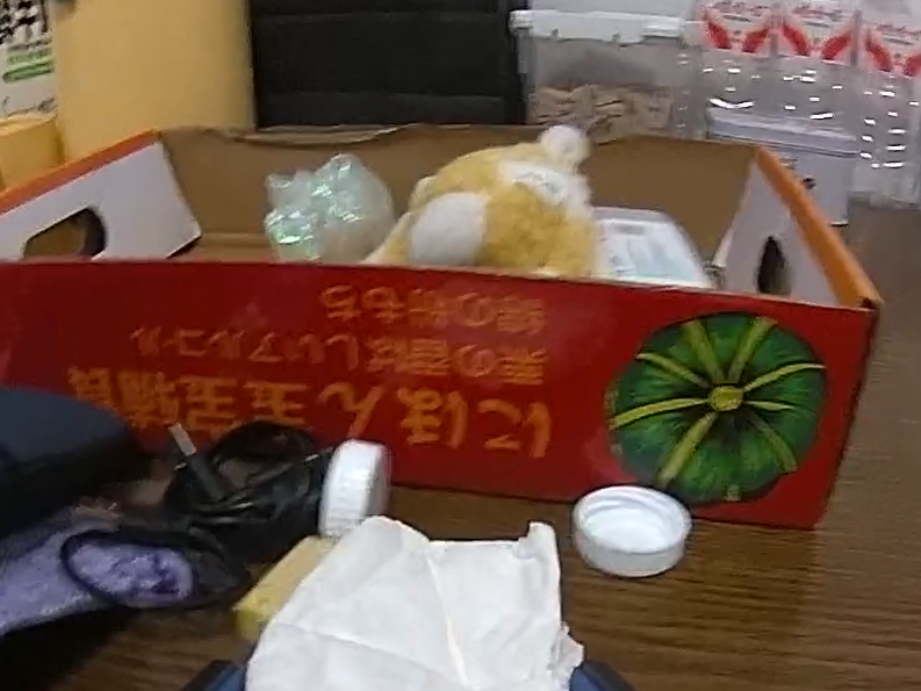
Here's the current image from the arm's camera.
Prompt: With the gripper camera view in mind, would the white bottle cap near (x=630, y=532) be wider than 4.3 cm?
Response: no

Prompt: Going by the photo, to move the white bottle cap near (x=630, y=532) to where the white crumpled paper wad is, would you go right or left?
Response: left

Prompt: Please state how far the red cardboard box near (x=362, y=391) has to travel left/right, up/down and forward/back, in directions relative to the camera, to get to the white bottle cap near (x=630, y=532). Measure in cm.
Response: 7.1 right, then 3.8 down, then 2.1 back

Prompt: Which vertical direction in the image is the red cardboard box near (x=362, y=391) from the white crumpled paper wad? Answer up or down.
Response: up

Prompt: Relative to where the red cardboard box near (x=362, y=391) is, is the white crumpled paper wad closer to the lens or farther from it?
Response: closer

